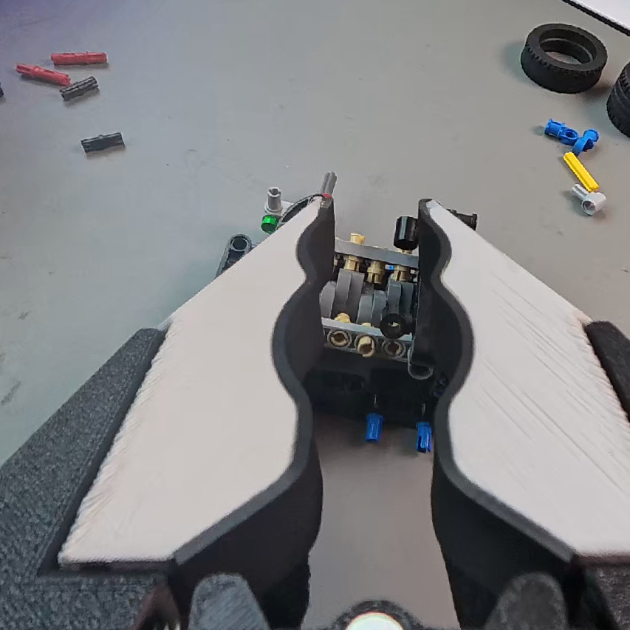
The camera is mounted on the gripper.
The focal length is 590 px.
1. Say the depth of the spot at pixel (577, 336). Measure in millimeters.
Depth: 89 millimeters.
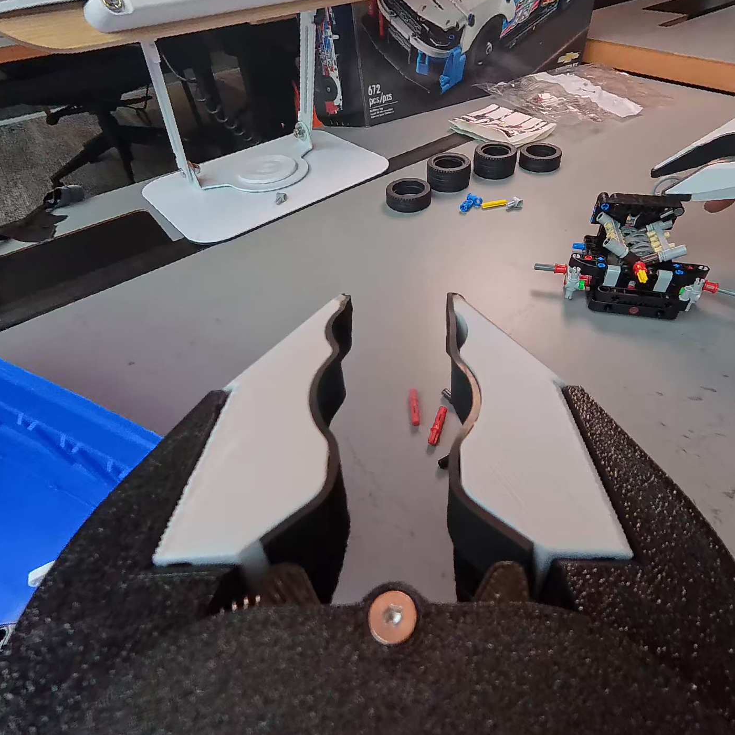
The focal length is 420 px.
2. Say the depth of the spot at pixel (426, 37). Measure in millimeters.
Depth: 486 millimeters.
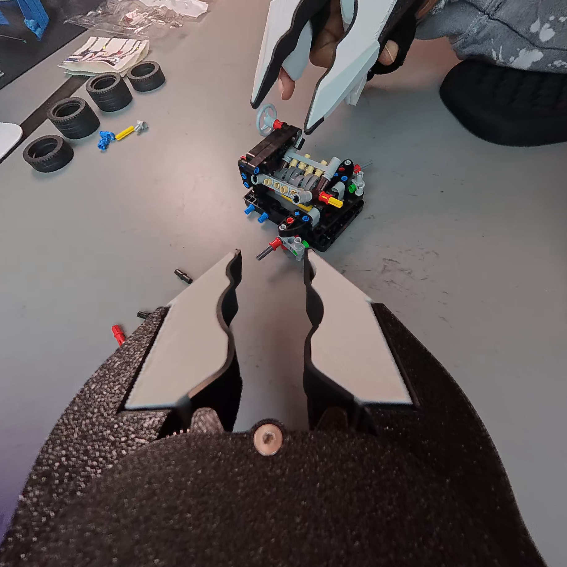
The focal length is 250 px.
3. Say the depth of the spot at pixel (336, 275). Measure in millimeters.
Depth: 112 millimeters.
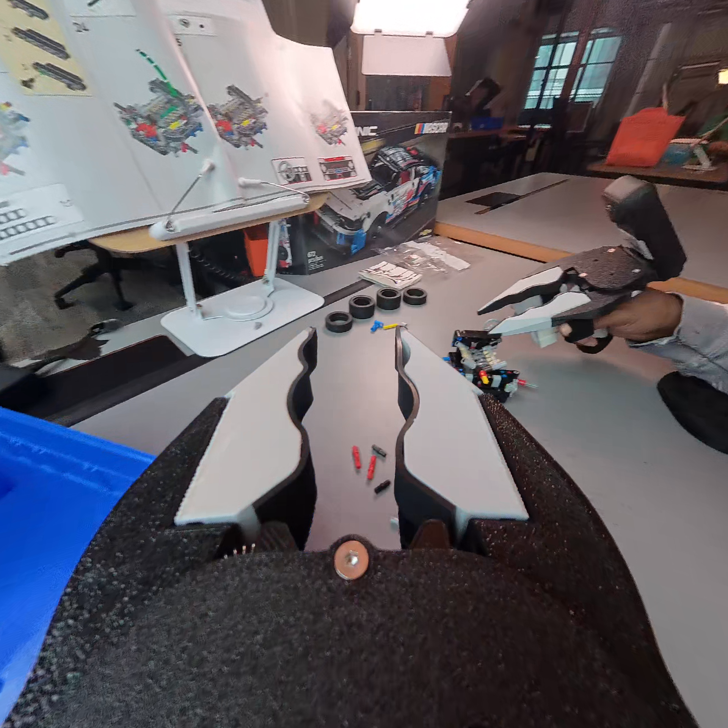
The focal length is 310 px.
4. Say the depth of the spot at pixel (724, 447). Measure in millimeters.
Depth: 301 millimeters.
